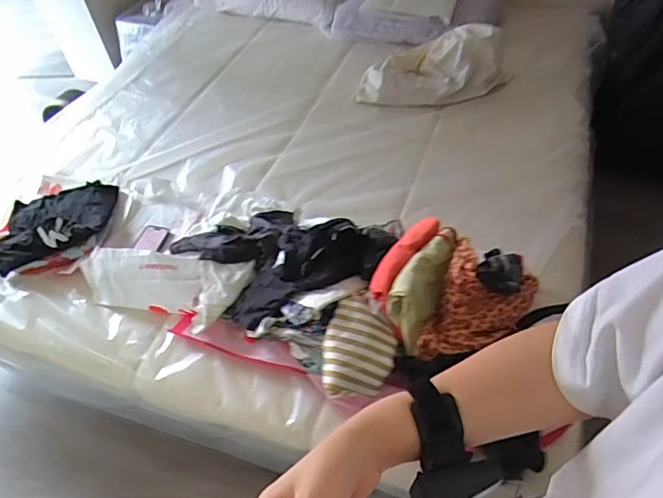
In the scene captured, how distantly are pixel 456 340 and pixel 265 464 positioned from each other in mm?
595

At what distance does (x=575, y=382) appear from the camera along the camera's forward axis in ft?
1.191

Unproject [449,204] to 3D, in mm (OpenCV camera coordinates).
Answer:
(339, -130, 1399)

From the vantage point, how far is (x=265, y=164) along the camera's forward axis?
147.6 cm

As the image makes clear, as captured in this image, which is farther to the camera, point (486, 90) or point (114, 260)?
point (486, 90)

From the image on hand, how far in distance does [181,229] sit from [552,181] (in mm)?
1097

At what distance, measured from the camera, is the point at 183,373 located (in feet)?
3.501

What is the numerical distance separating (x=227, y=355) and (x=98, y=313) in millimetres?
364

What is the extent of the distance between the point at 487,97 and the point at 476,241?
73.3 centimetres

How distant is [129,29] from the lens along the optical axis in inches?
99.43

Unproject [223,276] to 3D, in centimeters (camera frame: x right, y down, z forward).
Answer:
(-24.3, 6.2, 109.3)

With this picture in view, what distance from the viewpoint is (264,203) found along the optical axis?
1.312 meters

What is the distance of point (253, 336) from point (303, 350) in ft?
0.379

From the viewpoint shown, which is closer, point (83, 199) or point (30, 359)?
point (30, 359)

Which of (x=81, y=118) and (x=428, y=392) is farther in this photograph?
(x=81, y=118)

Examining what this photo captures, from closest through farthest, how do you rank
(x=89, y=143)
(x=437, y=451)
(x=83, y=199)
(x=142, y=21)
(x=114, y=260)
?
(x=437, y=451) → (x=114, y=260) → (x=83, y=199) → (x=89, y=143) → (x=142, y=21)

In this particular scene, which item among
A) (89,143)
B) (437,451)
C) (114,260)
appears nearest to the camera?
(437,451)

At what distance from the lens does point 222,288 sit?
1.079 metres

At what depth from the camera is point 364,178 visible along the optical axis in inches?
58.25

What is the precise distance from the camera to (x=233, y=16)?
2217 millimetres

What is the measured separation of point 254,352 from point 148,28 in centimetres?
209.5

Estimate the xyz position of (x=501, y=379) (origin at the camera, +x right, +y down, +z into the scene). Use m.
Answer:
(0.140, 0.107, 0.398)

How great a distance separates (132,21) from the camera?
252.0cm
